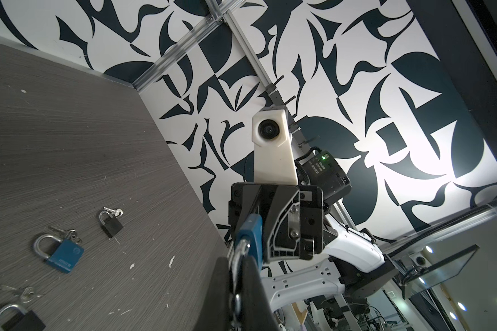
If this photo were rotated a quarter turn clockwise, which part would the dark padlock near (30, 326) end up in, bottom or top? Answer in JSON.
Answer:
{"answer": "top"}
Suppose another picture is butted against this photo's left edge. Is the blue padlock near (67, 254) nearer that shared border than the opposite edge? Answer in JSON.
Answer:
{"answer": "yes"}
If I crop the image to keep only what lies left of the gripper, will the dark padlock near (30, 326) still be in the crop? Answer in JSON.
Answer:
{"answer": "yes"}
